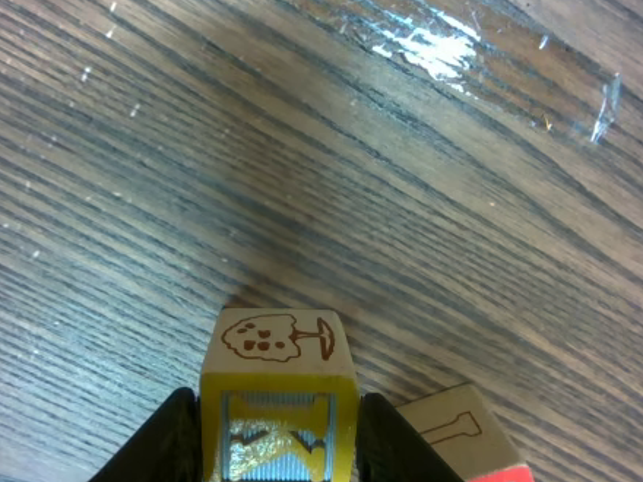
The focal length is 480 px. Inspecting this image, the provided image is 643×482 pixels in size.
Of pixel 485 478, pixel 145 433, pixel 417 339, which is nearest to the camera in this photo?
pixel 145 433

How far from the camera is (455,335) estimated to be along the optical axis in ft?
0.409

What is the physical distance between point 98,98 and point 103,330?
2.23 inches

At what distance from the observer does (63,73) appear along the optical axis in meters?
0.101

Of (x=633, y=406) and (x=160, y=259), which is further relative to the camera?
(x=633, y=406)

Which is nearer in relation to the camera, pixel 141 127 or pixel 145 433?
pixel 145 433

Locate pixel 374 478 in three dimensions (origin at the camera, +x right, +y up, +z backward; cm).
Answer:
(0.9, -4.0, -7.9)

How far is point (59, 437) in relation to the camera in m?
0.124

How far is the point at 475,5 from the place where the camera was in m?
0.104

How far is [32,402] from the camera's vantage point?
12.0 centimetres

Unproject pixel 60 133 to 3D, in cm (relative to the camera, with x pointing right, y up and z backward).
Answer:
(-5.9, 2.4, -10.4)

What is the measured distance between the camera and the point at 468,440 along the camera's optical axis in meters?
0.110

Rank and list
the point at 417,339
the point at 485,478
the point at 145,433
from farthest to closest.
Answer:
the point at 417,339
the point at 485,478
the point at 145,433

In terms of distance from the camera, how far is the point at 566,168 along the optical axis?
0.116 meters

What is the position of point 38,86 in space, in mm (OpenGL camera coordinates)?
(-63, 34, -101)

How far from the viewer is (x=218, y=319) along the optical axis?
11.1 centimetres

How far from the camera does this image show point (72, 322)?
0.379 feet

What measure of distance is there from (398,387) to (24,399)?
99 mm

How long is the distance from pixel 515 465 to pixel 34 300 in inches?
4.60

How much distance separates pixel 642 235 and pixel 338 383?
3.43 inches

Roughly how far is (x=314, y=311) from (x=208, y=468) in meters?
0.043

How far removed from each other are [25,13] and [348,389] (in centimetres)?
10.3
